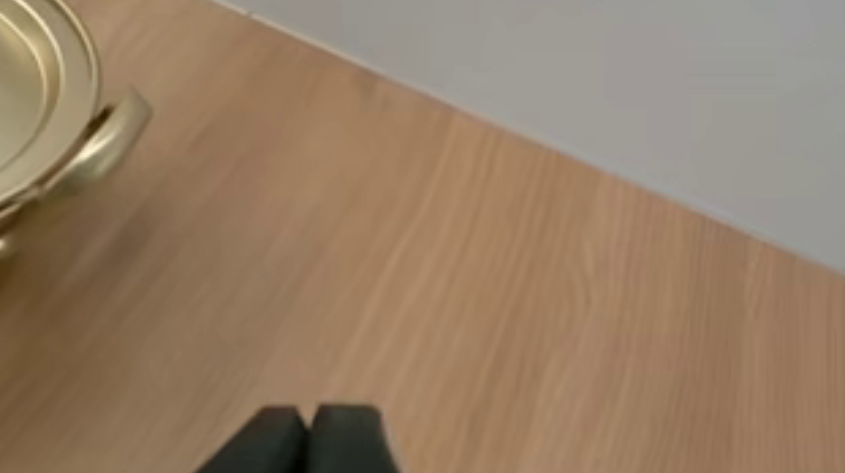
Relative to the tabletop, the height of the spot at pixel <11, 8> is 0.071 meters.
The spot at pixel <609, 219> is 0.000 meters above the tabletop.
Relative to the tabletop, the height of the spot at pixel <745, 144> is 0.046 meters.
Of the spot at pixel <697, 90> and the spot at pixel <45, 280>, the spot at pixel <45, 280> is lower.
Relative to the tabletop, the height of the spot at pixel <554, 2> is 0.077 meters.
